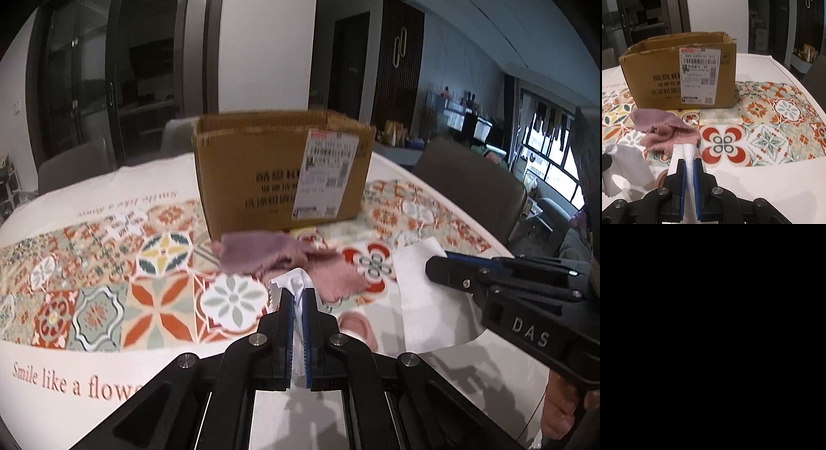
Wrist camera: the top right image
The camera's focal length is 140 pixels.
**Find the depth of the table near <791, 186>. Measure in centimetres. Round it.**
Around 19 cm.

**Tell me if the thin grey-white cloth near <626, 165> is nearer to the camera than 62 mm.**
Nope.

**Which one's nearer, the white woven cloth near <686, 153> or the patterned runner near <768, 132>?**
The white woven cloth.

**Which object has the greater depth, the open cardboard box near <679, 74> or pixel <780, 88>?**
Pixel <780, 88>.

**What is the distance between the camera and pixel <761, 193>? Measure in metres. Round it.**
Around 0.18 m.

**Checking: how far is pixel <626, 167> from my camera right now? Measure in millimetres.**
Around 126 mm.

